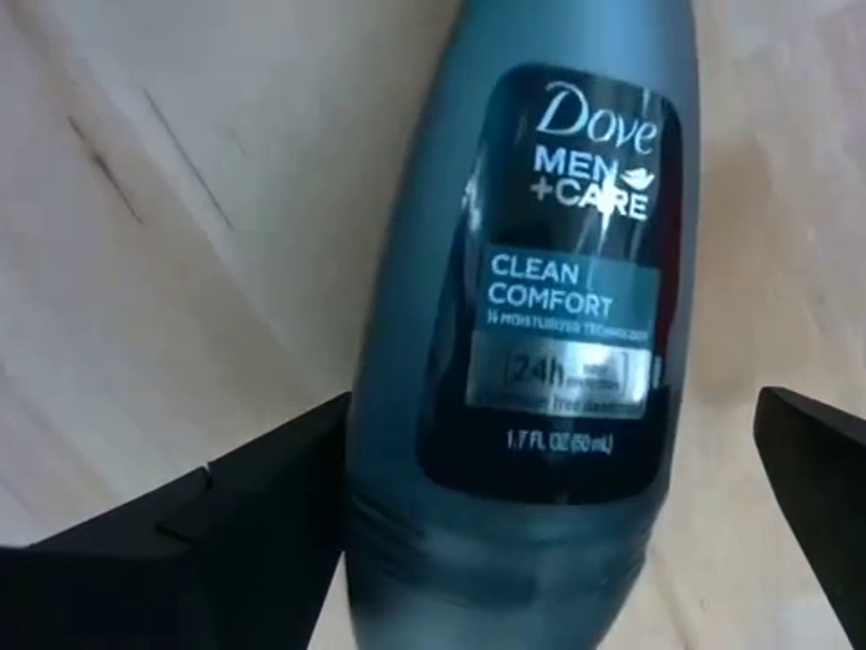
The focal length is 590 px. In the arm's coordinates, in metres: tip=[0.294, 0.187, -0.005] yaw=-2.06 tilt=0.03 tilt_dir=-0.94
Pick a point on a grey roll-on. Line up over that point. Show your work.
Grey roll-on: at (522, 376)
Where the gripper would land: (578, 422)
Gap right in the picture ≈ -0.011 m
Gap up in the picture ≈ 0.025 m
Picture right, in the arm's axes = (cos(yaw), sin(yaw)) = (cos(-2.06), sin(-2.06)) = (-0.470, -0.883)
Picture up, in the arm's axes = (-sin(yaw), cos(yaw)) = (0.883, -0.470)
Move = gap right * picture right + gap up * picture up = -0.011 * (-0.470, -0.883) + 0.025 * (0.883, -0.470) = (0.027, -0.002) m
New position = tip + move = (0.294, 0.187) + (0.027, -0.002) = (0.321, 0.185) m
Distance to move = sqrt(0.027^2 + (-0.002)^2) = 0.027 m
Lined up before moving (within 0.02 m)? 0.027 >= 0.02, so no
